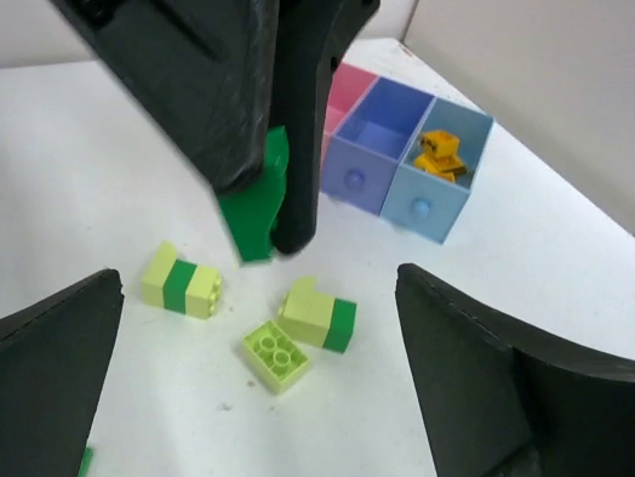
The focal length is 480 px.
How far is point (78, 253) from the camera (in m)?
0.440
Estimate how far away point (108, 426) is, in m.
0.337
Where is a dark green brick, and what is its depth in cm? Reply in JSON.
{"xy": [173, 291], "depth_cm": 39.0}
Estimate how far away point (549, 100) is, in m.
0.656
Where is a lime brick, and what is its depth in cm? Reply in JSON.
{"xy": [274, 357], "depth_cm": 36.7}
